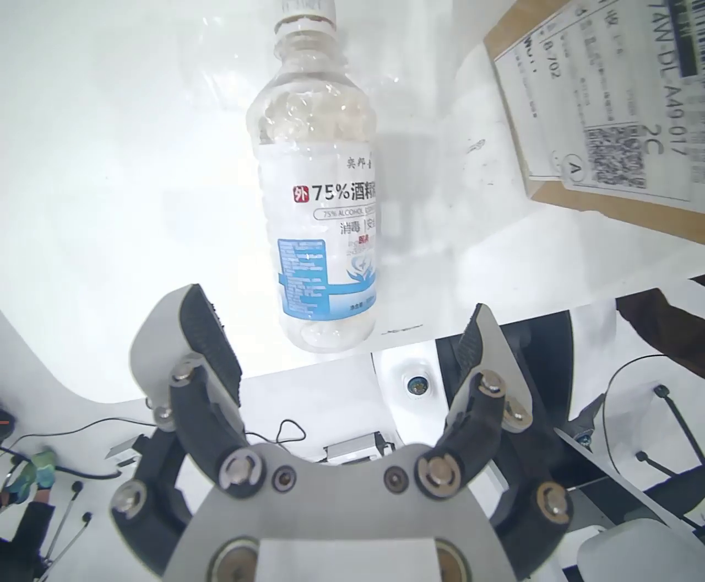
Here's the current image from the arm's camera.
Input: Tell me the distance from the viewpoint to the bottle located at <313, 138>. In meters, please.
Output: 0.116
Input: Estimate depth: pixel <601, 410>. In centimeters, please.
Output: 66.3
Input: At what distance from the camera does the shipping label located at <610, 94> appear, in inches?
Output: 3.6
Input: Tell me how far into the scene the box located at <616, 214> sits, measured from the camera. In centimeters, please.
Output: 12.0
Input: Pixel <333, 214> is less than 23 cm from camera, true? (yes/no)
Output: yes
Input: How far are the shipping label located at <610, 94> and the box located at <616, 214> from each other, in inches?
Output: 2.2
